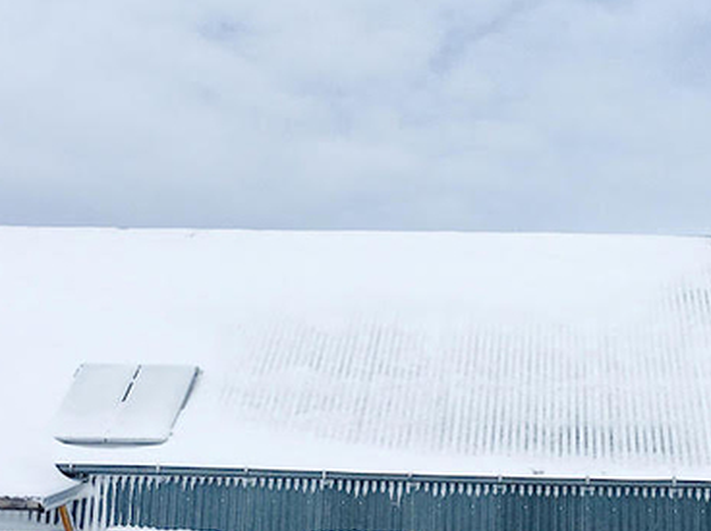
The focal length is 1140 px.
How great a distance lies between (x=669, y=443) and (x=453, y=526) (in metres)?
2.64

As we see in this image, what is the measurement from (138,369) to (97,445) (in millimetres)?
1382

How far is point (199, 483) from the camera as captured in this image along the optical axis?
1316cm

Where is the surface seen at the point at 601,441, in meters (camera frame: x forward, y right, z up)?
(12.80, 2.82, -2.01)

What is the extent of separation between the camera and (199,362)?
14852 mm

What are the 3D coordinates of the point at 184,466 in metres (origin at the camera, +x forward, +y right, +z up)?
(13.05, -1.93, -2.28)

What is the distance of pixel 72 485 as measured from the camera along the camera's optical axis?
1296 cm

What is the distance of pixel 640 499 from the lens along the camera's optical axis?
12.3m

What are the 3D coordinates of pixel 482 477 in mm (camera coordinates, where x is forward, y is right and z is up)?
(12525, 1404, -2363)

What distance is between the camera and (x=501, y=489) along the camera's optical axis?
41.3ft

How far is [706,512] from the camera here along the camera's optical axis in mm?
12121

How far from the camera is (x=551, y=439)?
1292cm

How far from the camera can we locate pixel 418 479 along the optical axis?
12694 mm

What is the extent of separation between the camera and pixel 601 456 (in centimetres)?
1257
